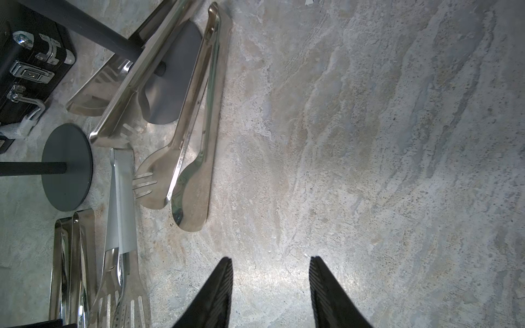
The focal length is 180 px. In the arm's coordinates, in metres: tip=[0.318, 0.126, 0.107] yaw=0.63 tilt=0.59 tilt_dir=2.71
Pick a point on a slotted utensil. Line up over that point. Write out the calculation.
Slotted utensil: pixel (132, 312)
Spot straight below the gripper: (298, 219)
Offset right in the image ≈ -0.232 m
Offset up in the image ≈ -0.140 m
Image right, in the arm's axes = (cos(yaw), sin(yaw)) = (cos(0.63), sin(0.63)) = (0.808, 0.589)
Image up, in the arm's axes = (-sin(yaw), cos(yaw)) = (-0.589, 0.808)
Move = offset right × image right + offset up × image up = -0.232 × (0.808, 0.589) + (-0.140) × (-0.589, 0.808) = (-0.105, -0.250) m
Goal = tip + move = (0.318, 0.126) + (-0.105, -0.250) = (0.213, -0.124) m
Distance to move = √((-0.105)² + (-0.250)²) = 0.271 m
Lined up to begin with (within 0.02 m)? 0.271 ≥ 0.02, so no
